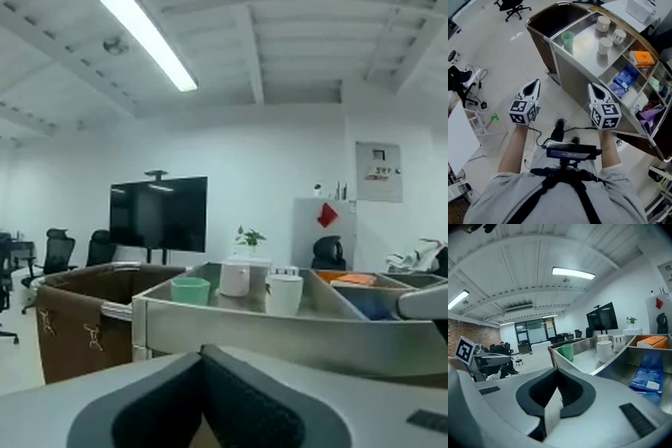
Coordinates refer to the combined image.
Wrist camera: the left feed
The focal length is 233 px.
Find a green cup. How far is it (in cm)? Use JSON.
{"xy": [191, 290], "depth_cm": 39.3}
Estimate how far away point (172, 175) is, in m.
2.803
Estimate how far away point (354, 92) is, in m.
1.948
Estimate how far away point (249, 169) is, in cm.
250.2
